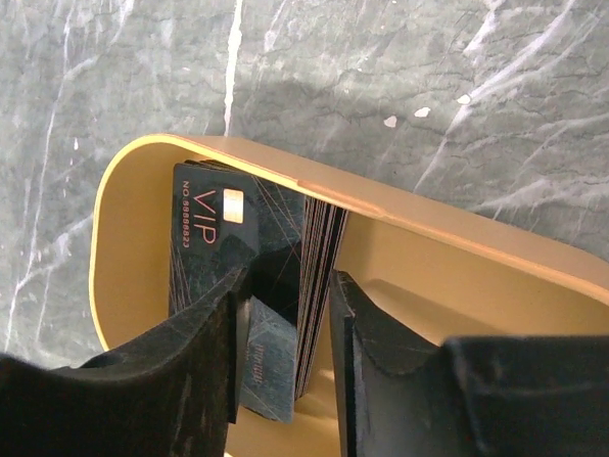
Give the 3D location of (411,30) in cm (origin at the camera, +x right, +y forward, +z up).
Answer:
(3.4, 14.0, 6.3)

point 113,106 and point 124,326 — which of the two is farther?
point 113,106

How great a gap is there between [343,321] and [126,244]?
4.08 inches

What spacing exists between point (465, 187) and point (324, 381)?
91 mm

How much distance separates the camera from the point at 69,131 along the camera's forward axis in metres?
0.236

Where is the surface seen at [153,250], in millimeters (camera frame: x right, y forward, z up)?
(-61, 181, -9)

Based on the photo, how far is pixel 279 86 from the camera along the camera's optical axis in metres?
0.168

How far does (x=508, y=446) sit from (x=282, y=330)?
0.120 m

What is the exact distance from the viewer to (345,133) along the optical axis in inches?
6.19

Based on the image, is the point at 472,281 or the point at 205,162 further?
the point at 205,162

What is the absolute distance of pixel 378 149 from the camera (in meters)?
0.152

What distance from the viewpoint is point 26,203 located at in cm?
26.9

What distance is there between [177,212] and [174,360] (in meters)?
0.094

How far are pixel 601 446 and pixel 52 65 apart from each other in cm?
27.5

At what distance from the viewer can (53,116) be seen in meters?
0.241

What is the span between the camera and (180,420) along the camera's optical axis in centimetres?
7.6

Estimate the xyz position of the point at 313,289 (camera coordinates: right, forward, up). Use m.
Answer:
(0.003, 0.150, -0.021)

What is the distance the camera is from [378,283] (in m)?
0.158

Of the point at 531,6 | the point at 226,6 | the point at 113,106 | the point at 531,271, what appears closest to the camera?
the point at 531,271

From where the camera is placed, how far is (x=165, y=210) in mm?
177

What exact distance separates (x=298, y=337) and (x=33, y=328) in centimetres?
23.0

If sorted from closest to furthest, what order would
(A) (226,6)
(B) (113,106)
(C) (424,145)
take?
(C) (424,145) → (A) (226,6) → (B) (113,106)
